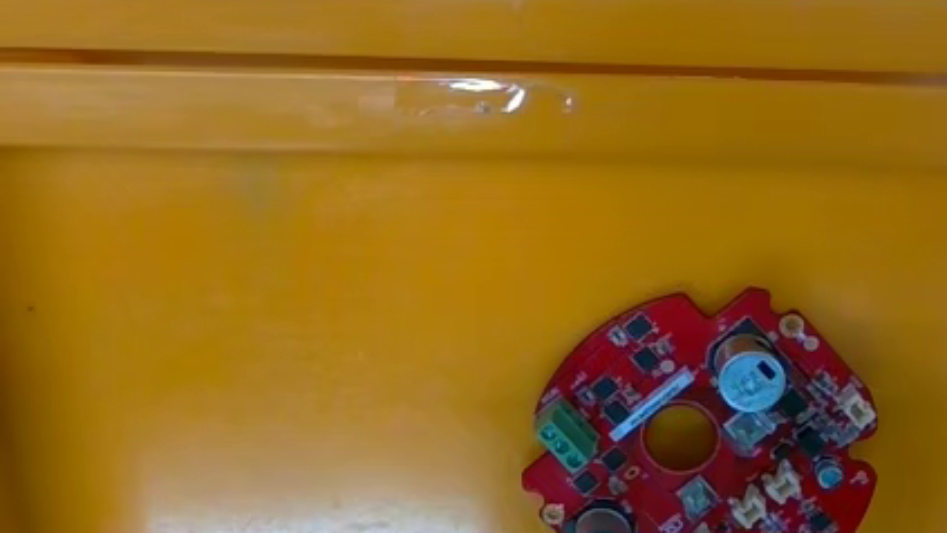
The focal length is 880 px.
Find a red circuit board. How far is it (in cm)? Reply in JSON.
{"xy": [760, 511], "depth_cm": 23.3}
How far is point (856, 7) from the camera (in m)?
0.148
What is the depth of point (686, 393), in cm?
23.5
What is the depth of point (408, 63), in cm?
15.2
